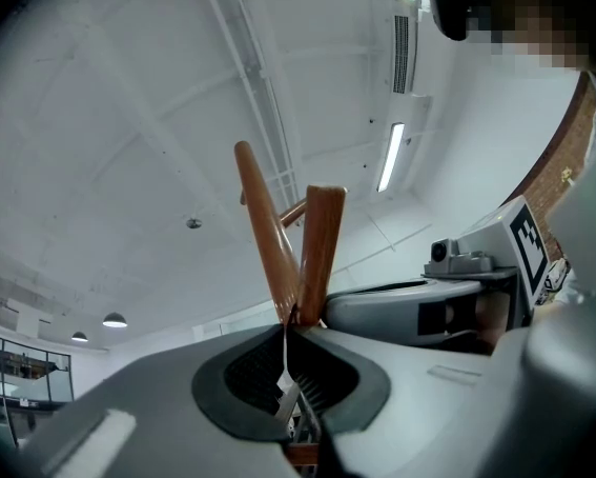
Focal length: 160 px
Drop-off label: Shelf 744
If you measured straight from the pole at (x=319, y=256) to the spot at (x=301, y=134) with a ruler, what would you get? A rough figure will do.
2.4 m.
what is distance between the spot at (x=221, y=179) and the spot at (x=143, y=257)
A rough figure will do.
2.5 m.
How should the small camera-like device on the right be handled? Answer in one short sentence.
Hold it by its body and avoid touching or scratching the lens.
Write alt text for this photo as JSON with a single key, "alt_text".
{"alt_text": "Wide-angle view looking up past a grey gripper and brown rod-like pieces toward a white ceiling with lights."}
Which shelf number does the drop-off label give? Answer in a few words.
Shelf 744
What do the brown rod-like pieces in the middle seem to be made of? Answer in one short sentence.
They seem to be made of polished or varnished wood.
